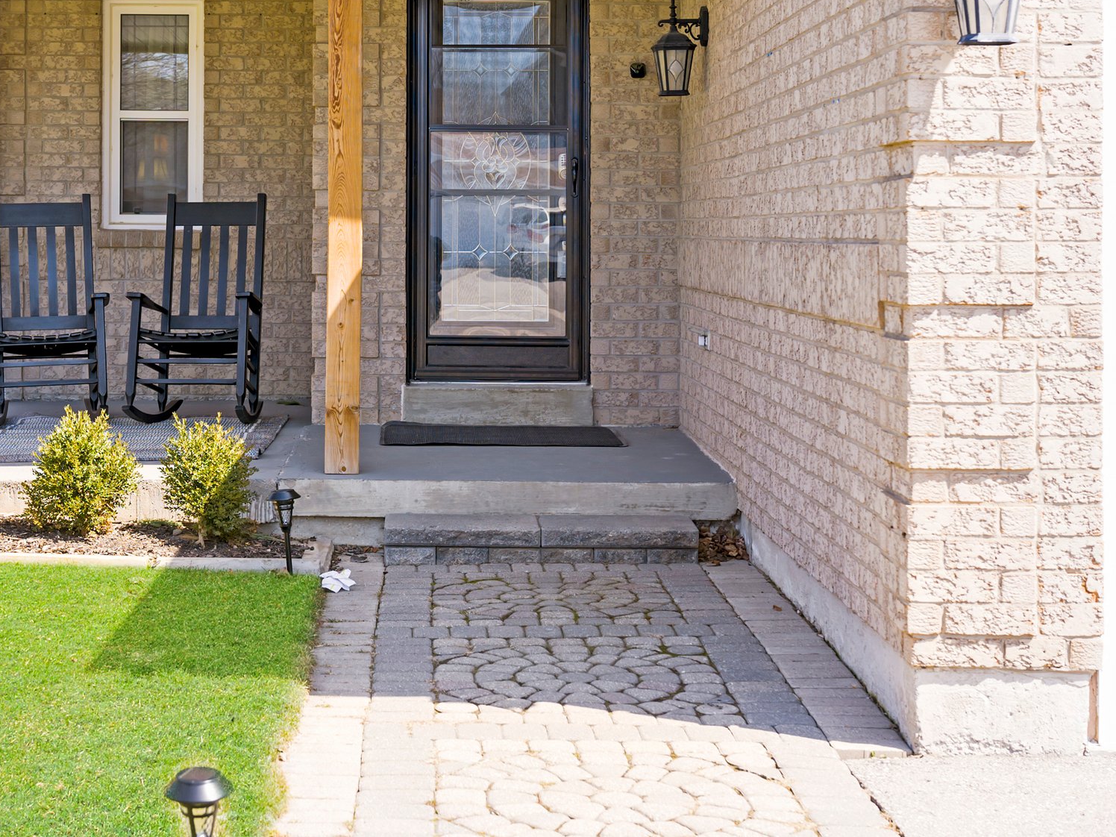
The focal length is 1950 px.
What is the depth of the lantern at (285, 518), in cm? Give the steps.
Endpoints: (296, 491), (288, 573)
Physical span ≈ 30.1 cm
Apparent span = √((296 − 288)² + (573 − 491)²) = 82 px
Depth = focal length × physical span / apparent span = 1950 × 30.1 / 82 = 715.8 cm
